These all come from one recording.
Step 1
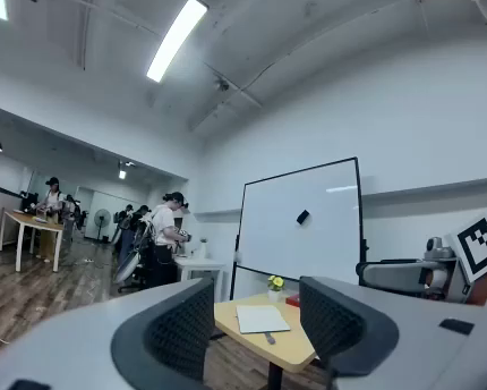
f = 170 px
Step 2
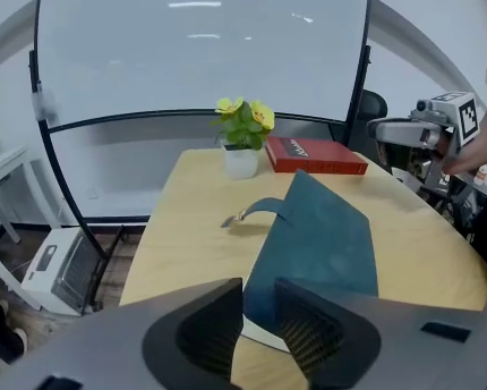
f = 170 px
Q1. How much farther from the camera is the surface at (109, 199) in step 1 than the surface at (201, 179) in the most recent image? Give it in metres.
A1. 4.60 metres

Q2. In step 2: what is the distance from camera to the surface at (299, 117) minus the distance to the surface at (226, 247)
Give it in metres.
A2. about 0.34 metres

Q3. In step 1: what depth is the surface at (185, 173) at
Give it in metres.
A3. about 3.50 metres

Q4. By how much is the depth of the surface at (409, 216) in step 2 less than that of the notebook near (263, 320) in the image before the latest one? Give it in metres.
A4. 0.41 metres

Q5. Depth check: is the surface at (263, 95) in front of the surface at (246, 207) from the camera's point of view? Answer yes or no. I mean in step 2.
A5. no

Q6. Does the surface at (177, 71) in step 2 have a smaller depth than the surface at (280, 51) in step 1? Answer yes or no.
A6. yes

